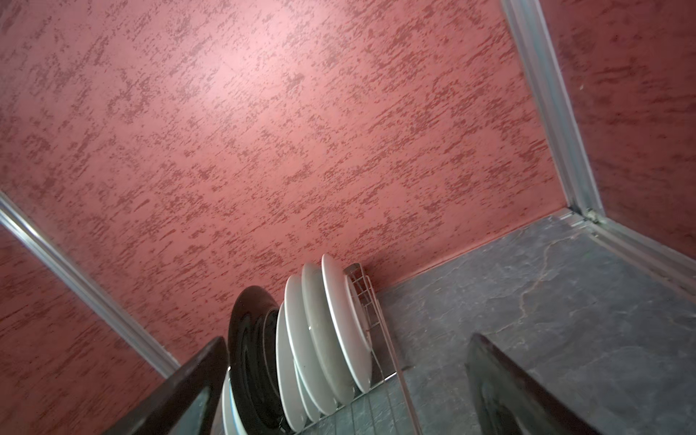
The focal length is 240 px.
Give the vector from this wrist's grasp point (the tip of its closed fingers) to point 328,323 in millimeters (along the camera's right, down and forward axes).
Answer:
(-19, 86, 225)

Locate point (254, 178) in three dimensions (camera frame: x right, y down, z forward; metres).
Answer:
(-0.197, -0.068, 0.542)

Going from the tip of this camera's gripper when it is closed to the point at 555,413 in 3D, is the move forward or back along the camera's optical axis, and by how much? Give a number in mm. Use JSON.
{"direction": "back", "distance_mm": 36}

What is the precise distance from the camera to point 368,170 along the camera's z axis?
0.511m

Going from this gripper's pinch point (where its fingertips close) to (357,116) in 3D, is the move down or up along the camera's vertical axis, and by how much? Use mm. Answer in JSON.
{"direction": "up", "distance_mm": 224}

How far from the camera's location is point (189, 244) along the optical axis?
63.3 cm

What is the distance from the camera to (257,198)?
0.560 m

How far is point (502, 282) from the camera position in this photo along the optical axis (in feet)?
1.360

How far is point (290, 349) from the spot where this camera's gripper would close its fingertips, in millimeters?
290

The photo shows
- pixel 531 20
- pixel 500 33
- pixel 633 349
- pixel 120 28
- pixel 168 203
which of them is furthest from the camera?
pixel 168 203

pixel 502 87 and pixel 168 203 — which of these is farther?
pixel 168 203

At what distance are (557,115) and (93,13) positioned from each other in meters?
0.859

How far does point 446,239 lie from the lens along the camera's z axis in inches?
21.59

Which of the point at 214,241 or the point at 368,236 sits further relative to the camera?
the point at 214,241

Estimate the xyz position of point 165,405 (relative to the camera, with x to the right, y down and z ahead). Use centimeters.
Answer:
(-4.8, 4.9, 6.5)

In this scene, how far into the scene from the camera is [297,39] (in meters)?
0.439

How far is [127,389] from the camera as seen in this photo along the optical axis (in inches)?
28.17

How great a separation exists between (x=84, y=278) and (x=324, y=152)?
0.818 meters

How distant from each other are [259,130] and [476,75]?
42.1cm

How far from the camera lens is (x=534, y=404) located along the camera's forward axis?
61mm

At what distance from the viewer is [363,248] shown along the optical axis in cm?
57.8

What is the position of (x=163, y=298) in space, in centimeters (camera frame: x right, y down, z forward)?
(-53.2, 24.0, 72.1)

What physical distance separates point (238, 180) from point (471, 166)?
49.4 cm

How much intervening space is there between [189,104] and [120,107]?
159mm

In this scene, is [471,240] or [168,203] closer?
[471,240]

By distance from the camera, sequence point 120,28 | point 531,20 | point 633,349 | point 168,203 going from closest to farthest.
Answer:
point 633,349 < point 531,20 < point 120,28 < point 168,203

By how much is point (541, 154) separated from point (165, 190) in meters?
0.811
